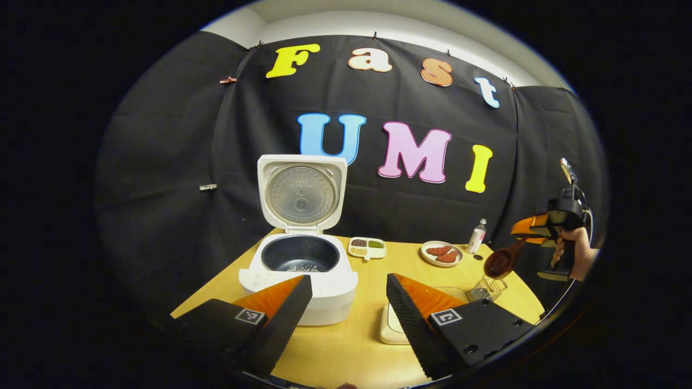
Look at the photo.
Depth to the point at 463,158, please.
75 cm.

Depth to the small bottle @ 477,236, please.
63 cm.

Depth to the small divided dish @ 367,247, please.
71 cm.

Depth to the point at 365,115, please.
75 cm.

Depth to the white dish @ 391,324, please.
30 cm.

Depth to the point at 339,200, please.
48 cm.

